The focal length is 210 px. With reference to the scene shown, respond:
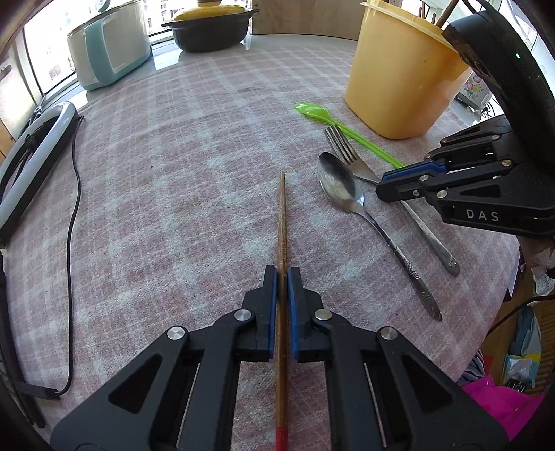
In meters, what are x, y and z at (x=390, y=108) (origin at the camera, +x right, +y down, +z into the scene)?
(0.112, -0.112, 0.173)

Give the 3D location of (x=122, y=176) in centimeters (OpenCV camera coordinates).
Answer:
(-13.8, -3.8, 15.0)

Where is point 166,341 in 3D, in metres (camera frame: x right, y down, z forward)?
(-0.040, 0.044, 0.060)

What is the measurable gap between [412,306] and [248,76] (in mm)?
314

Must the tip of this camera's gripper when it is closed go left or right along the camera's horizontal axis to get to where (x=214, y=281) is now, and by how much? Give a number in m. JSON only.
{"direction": "left", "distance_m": 0.039}

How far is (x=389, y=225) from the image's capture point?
0.507ft

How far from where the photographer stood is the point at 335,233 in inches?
5.78

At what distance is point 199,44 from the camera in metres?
0.274

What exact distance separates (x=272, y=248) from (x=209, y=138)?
0.115 m

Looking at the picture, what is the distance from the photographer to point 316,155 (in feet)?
0.588

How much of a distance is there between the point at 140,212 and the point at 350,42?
2.162 ft

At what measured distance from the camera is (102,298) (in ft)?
0.342

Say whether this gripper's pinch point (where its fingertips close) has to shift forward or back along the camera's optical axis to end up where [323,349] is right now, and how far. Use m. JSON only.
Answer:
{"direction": "back", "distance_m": 0.065}

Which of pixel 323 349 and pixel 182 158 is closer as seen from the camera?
pixel 323 349

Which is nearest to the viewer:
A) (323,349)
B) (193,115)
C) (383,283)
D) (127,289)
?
(323,349)

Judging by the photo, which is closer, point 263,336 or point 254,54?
point 263,336

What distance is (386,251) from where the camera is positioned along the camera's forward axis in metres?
0.144

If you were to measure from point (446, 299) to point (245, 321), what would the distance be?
164 millimetres

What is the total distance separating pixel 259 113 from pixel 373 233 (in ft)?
0.517

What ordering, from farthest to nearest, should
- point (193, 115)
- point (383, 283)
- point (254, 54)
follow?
point (254, 54) → point (193, 115) → point (383, 283)

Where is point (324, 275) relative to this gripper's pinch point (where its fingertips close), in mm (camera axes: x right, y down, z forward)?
(29, 2, 1)

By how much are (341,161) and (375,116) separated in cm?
8.9

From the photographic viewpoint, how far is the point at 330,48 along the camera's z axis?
35.7cm

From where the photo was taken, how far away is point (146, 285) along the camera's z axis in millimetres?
115

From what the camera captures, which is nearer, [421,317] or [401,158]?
[421,317]

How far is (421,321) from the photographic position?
12.0 cm

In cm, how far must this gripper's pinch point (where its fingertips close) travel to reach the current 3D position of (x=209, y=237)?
5.1
